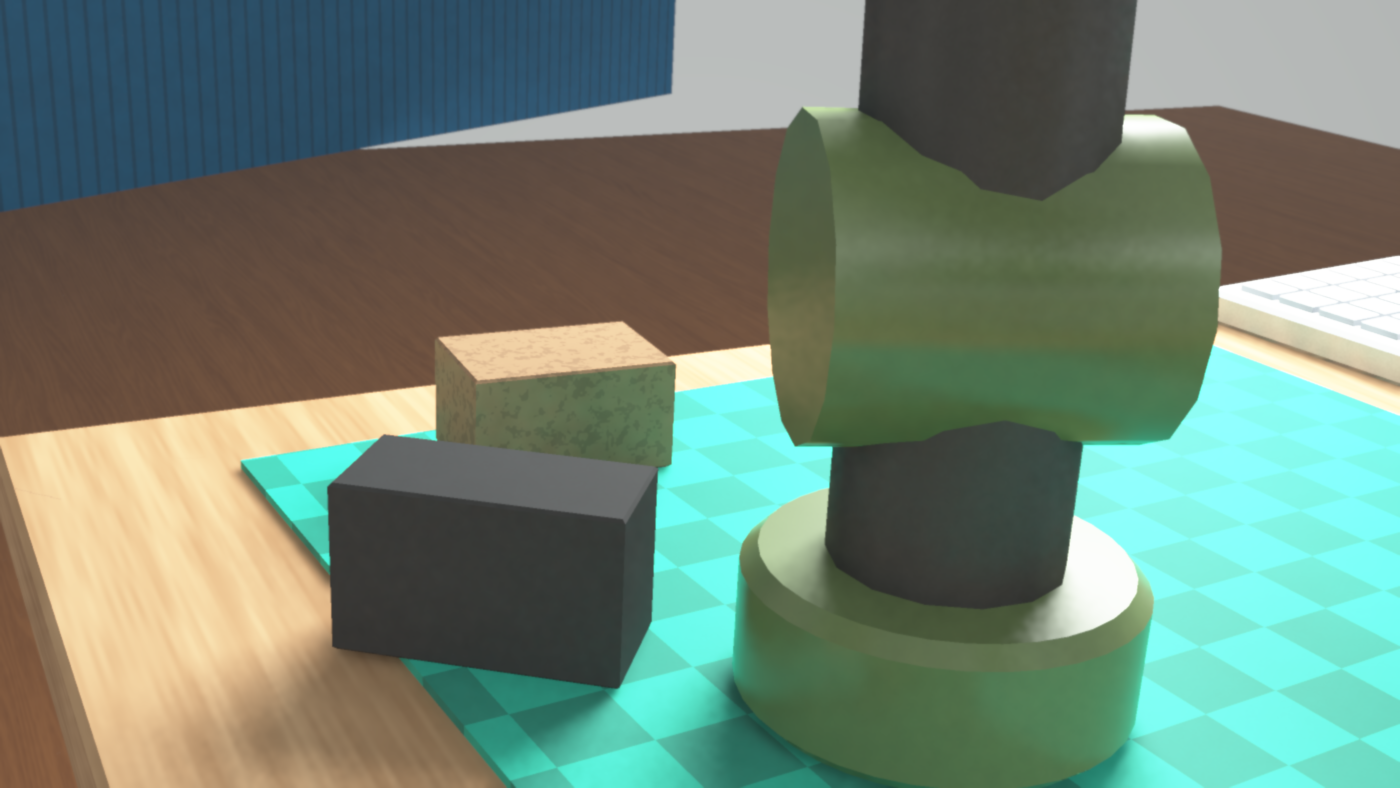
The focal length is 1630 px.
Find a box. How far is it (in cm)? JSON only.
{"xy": [558, 393], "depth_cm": 46.7}
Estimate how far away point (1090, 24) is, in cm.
30.3
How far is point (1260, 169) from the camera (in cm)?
515.0
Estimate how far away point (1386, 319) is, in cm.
63.0
